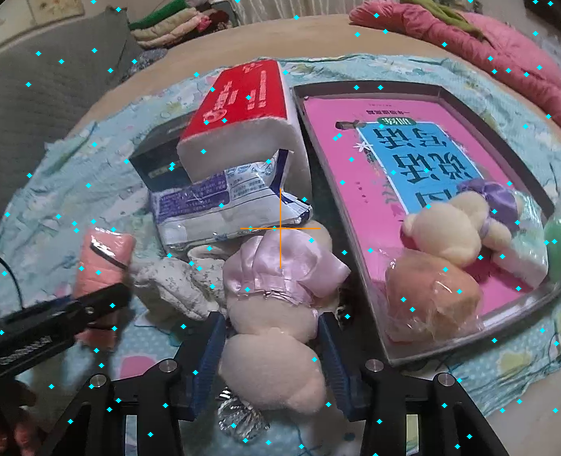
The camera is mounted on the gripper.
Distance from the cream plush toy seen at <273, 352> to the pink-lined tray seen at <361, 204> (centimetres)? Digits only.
12.9

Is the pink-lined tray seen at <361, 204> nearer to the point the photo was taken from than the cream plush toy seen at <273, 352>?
No.

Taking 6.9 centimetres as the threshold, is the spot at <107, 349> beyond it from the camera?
Yes.

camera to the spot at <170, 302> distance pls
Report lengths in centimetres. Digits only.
12.1

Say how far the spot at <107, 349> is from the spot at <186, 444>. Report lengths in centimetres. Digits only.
9.0

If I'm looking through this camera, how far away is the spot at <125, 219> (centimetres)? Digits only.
23.2

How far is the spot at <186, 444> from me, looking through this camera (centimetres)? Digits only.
9.9

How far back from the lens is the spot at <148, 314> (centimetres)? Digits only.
15.7

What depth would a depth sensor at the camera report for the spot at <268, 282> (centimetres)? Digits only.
11.1

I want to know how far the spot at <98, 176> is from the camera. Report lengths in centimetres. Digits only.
30.6

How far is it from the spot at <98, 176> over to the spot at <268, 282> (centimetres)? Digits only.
35.8

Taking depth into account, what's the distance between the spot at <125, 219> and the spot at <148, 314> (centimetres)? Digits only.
12.8

